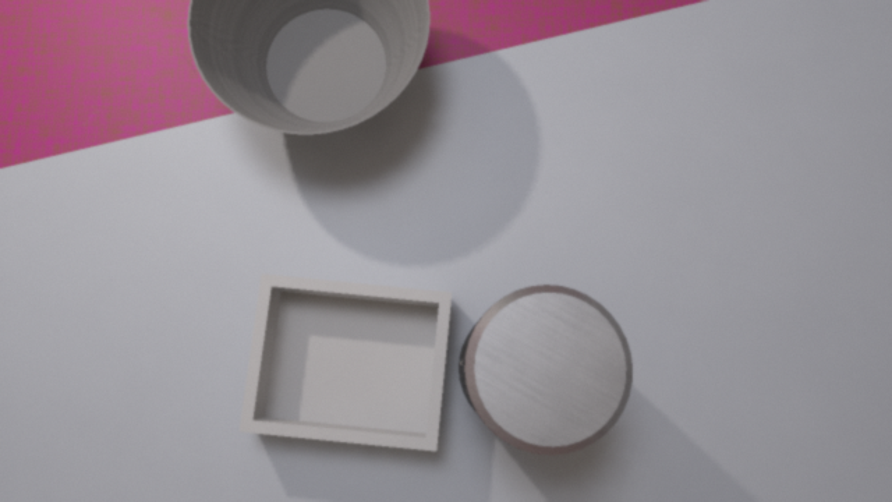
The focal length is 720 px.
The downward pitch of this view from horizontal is 81 degrees.
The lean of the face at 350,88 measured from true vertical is 90 degrees.
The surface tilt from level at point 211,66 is 68 degrees.
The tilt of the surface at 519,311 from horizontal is 0 degrees.
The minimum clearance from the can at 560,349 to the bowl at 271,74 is 5 inches.
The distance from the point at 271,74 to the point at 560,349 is 10 inches.
